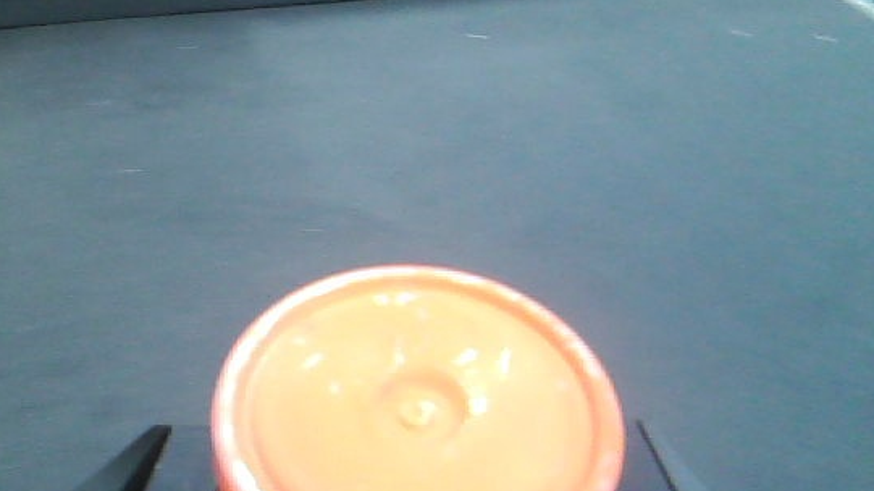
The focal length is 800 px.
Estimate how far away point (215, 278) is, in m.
0.573
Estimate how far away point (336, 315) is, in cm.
10.9
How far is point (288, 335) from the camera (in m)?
0.107
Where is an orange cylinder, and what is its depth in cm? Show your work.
Location: (417, 432)
Endpoints: (217, 468), (621, 468)
Apparent size = 621 - 217 = 404 px
Actual size ≈ 4.6 cm
Distance from the camera = focal length * actual size / apparent size = 800 * 4.6 / 404 = 9.1 cm
